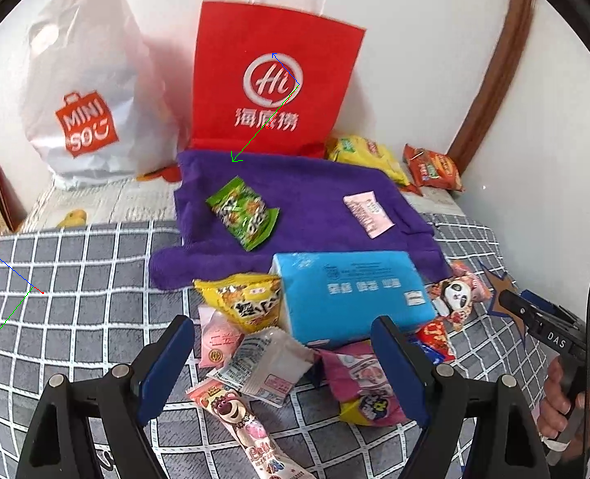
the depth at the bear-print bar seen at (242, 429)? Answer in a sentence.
The bear-print bar seen at (242, 429) sits about 14.5 centimetres away.
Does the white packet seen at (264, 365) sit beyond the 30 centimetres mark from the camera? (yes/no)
no
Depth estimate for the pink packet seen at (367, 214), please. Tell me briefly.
Looks like 36.2 centimetres.
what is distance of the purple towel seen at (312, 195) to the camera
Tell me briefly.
38.4 centimetres or so.
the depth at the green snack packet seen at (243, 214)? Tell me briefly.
Roughly 27.1 centimetres.
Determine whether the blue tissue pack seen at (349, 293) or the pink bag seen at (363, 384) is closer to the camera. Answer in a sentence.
The pink bag sits closer.
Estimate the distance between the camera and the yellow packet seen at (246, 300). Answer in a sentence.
The camera is 18.2 centimetres from the yellow packet seen at (246, 300).
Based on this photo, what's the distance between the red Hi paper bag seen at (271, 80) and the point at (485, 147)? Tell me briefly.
Roughly 61.7 centimetres.
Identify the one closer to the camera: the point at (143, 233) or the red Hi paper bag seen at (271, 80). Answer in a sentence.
The point at (143, 233) is closest.
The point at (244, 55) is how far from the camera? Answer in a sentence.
The point at (244, 55) sits about 27.0 centimetres away.
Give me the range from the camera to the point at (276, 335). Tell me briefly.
17.2 centimetres from the camera.
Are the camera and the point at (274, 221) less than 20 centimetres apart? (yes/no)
no
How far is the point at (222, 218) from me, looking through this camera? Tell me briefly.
28.4 centimetres, roughly.
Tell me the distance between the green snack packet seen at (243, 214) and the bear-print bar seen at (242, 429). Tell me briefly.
Roughly 21.1 centimetres in a straight line.
